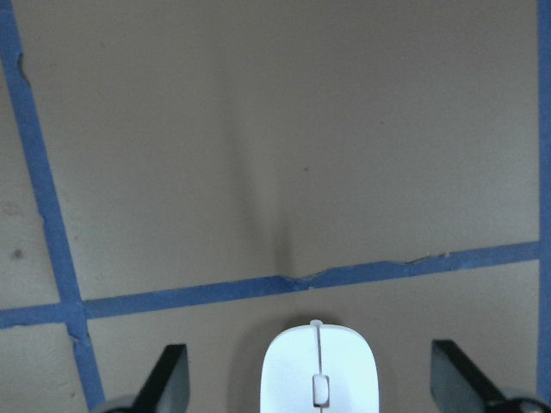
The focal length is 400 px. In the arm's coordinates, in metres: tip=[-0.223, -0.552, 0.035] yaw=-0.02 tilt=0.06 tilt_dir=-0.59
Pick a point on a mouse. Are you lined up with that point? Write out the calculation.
Mouse: pixel (318, 371)
Where the gripper would land: (296, 308)
Gap right in the image ≈ 0.007 m
Gap up in the image ≈ -0.023 m
Image right, in the arm's axes = (cos(yaw), sin(yaw)) = (cos(-0.02), sin(-0.02)) = (1.000, -0.020)
Image up, in the arm's axes = (-sin(yaw), cos(yaw)) = (0.020, 1.000)
Move = gap right × image right + gap up × image up = 0.007 × (1.000, -0.020) + (-0.023) × (0.020, 1.000) = (0.007, -0.023) m
Goal = tip + move = (-0.223, -0.552) + (0.007, -0.023) = (-0.216, -0.575) m
Length of the move = √(0.007² + (-0.023)²) = 0.024 m
Lined up (within 0.02 m)? 0.024 ≥ 0.02, so no
